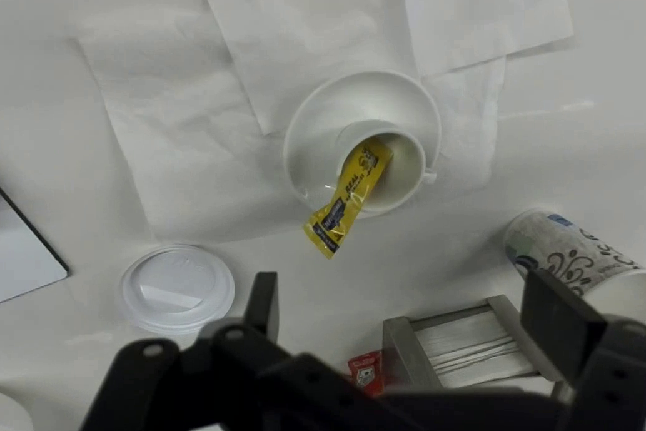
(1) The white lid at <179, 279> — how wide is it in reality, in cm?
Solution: It's about 9.1 centimetres across.
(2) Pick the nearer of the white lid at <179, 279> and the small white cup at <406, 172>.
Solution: Looks like the small white cup.
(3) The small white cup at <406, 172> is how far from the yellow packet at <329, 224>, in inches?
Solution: ~3.1 inches
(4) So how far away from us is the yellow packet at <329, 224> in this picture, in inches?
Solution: 11.4 inches from the camera.
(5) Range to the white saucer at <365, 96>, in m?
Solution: About 0.323 metres from the camera.
